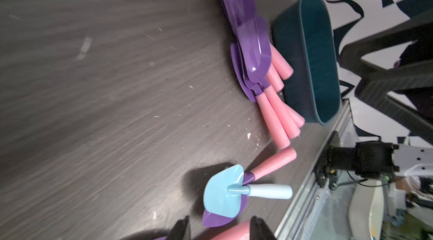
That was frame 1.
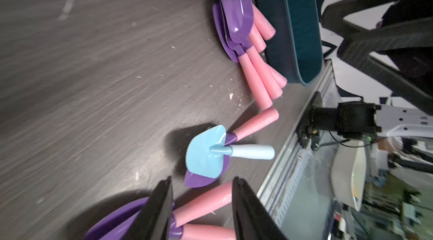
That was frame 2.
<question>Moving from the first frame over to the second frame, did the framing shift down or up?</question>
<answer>down</answer>
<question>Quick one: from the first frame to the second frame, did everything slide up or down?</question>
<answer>up</answer>
